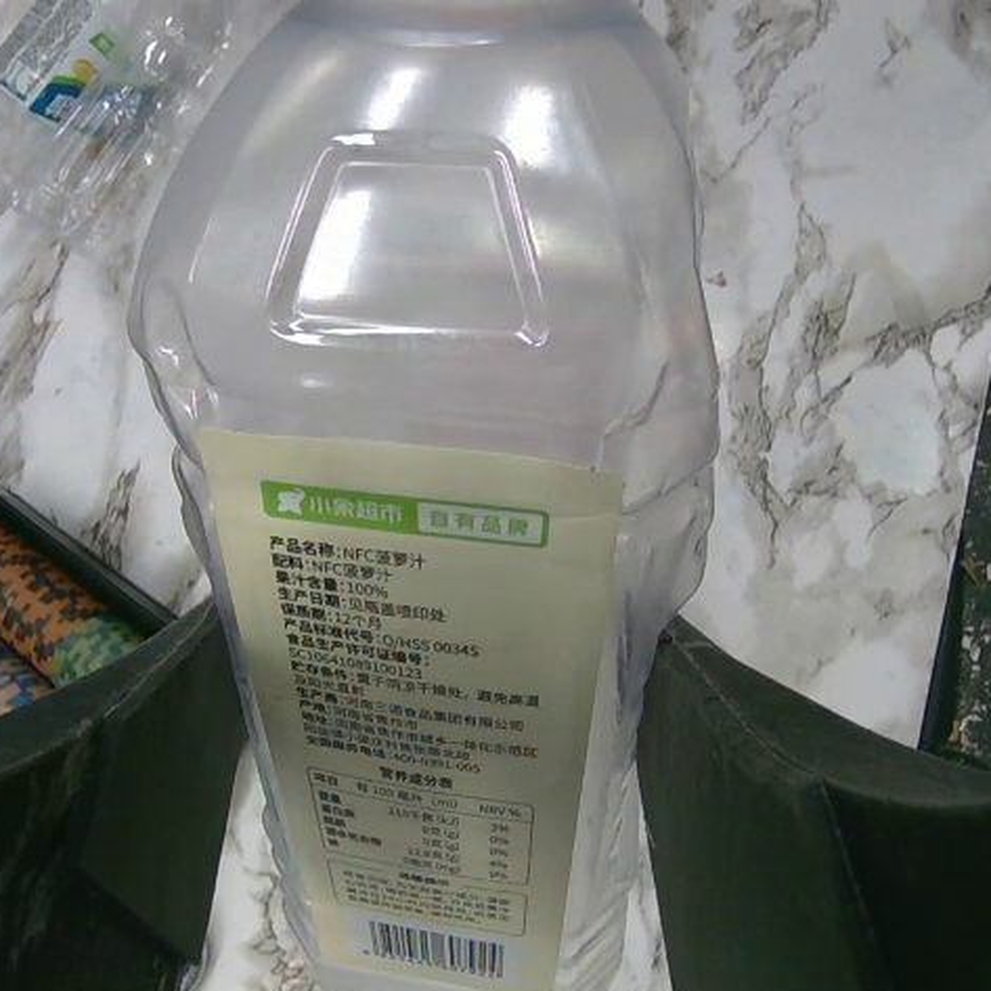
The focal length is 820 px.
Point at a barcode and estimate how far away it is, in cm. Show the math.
Position in the image: (426, 948)
Opposite edges: (369, 938), (503, 962)
Apparent size = sqrt((503 - 369)^2 + (962 - 938)^2) = 136 px
Actual size ≈ 2.7 cm
Distance = focal length * actual size / apparent size = 820 * 2.7 / 136 = 16.3 cm
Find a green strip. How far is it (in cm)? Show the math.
Position in the image: (311, 503)
Opposite edges: (263, 499), (548, 531)
Apparent size = sqrt((548 - 263)^2 + (531 - 499)^2) = 287 px
Actual size ≈ 3.5 cm
Distance = focal length * actual size / apparent size = 820 * 3.5 / 287 = 10.0 cm
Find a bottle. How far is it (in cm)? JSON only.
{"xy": [422, 340], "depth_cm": 9.1}
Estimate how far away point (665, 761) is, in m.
0.11
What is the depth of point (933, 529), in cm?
29.9
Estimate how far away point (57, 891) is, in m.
0.08
